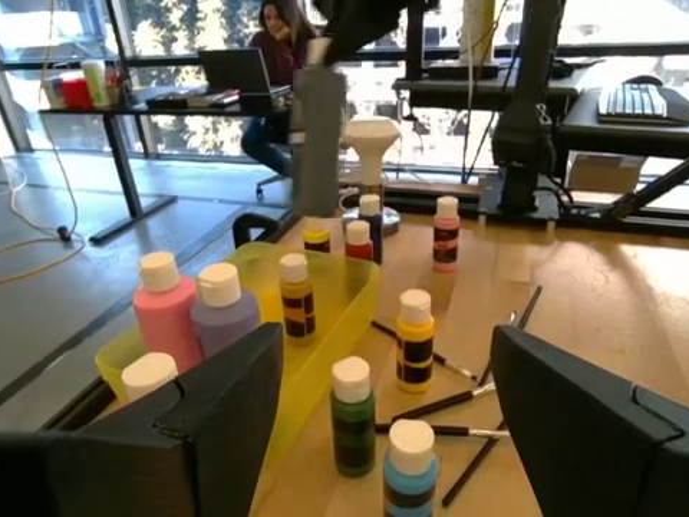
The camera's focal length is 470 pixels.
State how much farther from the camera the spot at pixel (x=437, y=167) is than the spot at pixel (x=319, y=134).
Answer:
~3.0m
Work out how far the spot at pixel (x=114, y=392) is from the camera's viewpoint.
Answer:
~0.5m
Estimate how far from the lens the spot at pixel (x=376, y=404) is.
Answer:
~0.4m
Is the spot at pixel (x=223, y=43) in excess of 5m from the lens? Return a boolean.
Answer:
False
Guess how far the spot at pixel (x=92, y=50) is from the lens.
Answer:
~3.8m
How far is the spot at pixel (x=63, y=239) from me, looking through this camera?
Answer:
~2.8m
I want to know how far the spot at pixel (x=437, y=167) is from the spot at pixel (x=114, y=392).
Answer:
~3.2m
